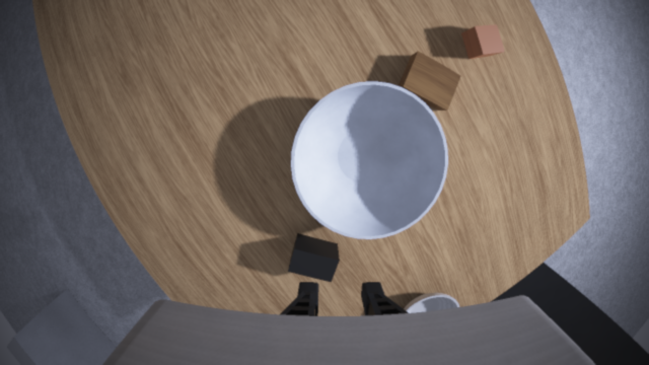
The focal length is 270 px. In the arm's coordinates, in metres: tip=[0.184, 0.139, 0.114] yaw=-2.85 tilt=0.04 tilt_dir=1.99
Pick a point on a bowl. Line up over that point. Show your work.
Bowl: at (369, 160)
Going straight down, the gripper lands at: (330, 197)
Offset right in the picture ~ 0.042 m
Offset up in the picture ~ 0.036 m
Picture right, in the arm's axes = (cos(yaw), sin(yaw)) = (cos(-2.85), sin(-2.85)) = (-0.958, -0.287)
Picture up, in the arm's axes = (-sin(yaw), cos(yaw)) = (0.287, -0.958)
Move = offset right * picture right + offset up * picture up = 0.042 * (-0.958, -0.287) + 0.036 * (0.287, -0.958) = (-0.030, -0.047) m
Goal = tip + move = (0.184, 0.139) + (-0.030, -0.047) = (0.154, 0.092) m
Length of the move = sqrt((-0.030)**2 + (-0.047)**2) = 0.056 m
Already lined up (within 0.02 m)? 0.056 >= 0.02, so no
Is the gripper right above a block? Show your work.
Block: at (314, 258)
Going straight down, the gripper lands at: (330, 197)
Offset right in the picture ~ -0.016 m
Offset up in the picture ~ -0.062 m
Picture right, in the arm's axes = (cos(yaw), sin(yaw)) = (cos(-2.85), sin(-2.85)) = (-0.958, -0.287)
Picture up, in the arm's axes = (-sin(yaw), cos(yaw)) = (0.287, -0.958)
Move = offset right * picture right + offset up * picture up = -0.016 * (-0.958, -0.287) + (-0.062) * (0.287, -0.958) = (-0.002, 0.064) m
Goal = tip + move = (0.184, 0.139) + (-0.002, 0.064) = (0.182, 0.203) m
Length of the move = sqrt((-0.002)**2 + 0.064**2) = 0.064 m
Lined up (within 0.02 m)? 0.064 >= 0.02, so no
